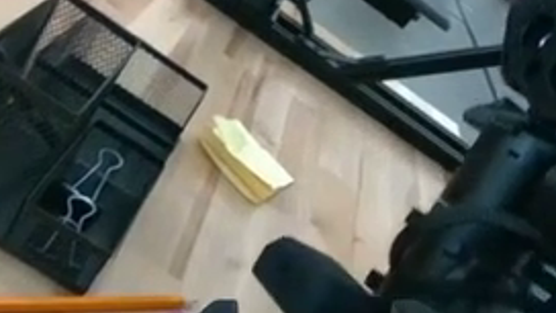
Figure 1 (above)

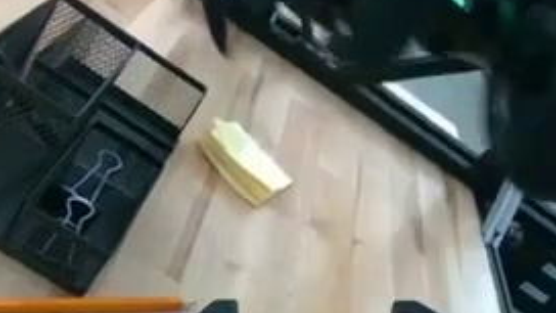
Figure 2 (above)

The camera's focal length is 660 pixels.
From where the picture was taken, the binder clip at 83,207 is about 360 millimetres away.
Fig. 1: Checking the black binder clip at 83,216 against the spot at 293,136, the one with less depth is the black binder clip at 83,216.
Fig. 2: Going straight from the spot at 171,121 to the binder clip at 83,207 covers 119 millimetres.
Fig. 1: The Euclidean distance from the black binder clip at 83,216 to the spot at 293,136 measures 303 millimetres.
